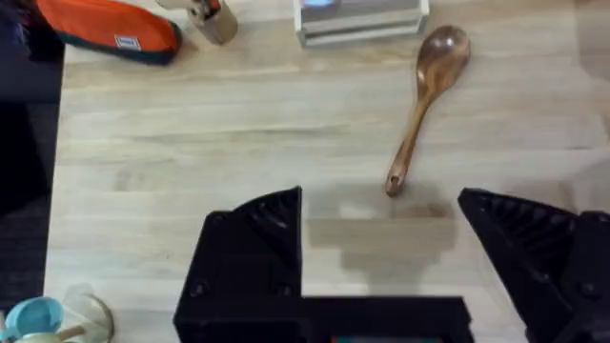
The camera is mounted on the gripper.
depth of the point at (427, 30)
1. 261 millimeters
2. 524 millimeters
2
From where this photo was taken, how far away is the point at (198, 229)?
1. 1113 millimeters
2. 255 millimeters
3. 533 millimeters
3
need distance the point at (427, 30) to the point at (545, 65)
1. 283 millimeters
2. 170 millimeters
2
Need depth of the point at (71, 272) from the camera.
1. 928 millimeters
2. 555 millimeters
2
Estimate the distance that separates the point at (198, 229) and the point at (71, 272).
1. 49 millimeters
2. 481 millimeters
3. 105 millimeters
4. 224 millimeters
4
